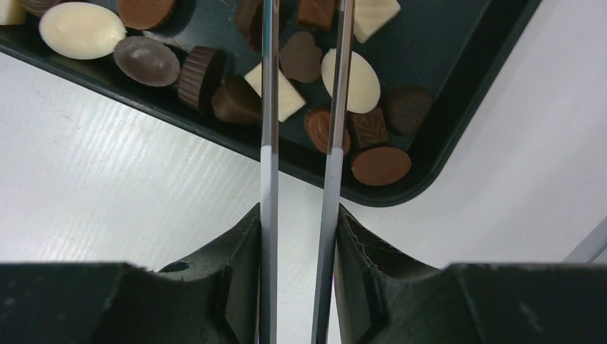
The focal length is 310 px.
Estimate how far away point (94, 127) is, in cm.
19.3
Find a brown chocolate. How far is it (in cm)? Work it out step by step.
Pixel: (407, 100)
Opposite edges: (385, 117), (432, 102)
Span in pixels = sqrt((432 - 385)**2 + (117 - 102)**2) = 49 px
Physical span ~ 2.9 cm
Depth = focal length * physical span / span in pixels = 310 * 2.9 / 49 = 18.3 cm
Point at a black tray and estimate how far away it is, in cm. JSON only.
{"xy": [441, 48], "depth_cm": 18.7}
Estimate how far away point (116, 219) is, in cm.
21.1
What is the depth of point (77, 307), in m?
0.032
